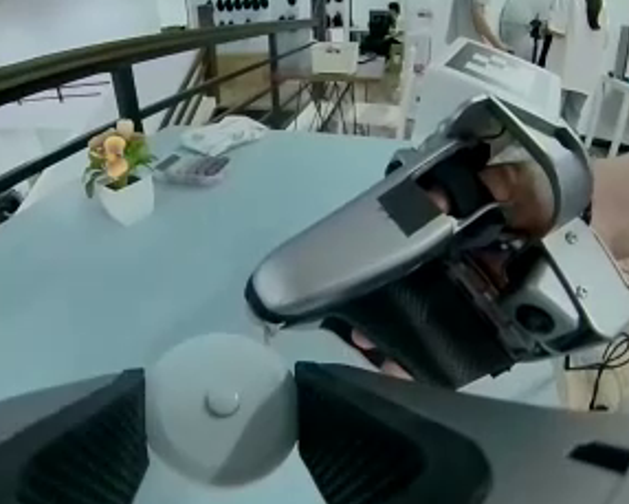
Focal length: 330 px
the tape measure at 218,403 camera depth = 4 inches
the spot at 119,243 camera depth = 16 inches
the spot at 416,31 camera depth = 137 inches
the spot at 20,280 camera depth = 13 inches
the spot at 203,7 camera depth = 118 inches
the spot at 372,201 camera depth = 5 inches
